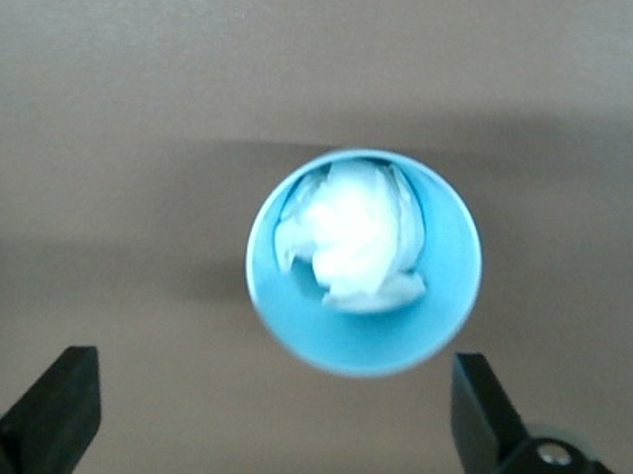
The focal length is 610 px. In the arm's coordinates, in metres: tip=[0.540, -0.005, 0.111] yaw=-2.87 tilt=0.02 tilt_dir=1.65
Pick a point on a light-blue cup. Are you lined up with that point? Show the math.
Light-blue cup: at (342, 344)
Spot straight below the gripper: (286, 315)
Gap right in the picture ≈ 0.020 m
Gap up in the picture ≈ -0.012 m
Picture right, in the arm's axes = (cos(yaw), sin(yaw)) = (cos(-2.87), sin(-2.87)) = (-0.963, -0.268)
Picture up, in the arm's axes = (-sin(yaw), cos(yaw)) = (0.268, -0.963)
Move = gap right × picture right + gap up × picture up = 0.020 × (-0.963, -0.268) + (-0.012) × (0.268, -0.963) = (-0.022, 0.006) m
Target = tip + move = (0.540, -0.005) + (-0.022, 0.006) = (0.518, 0.001) m
Distance to move = √((-0.022)² + 0.006²) = 0.023 m
Lined up (within 0.02 m)? 0.023 ≥ 0.02, so no
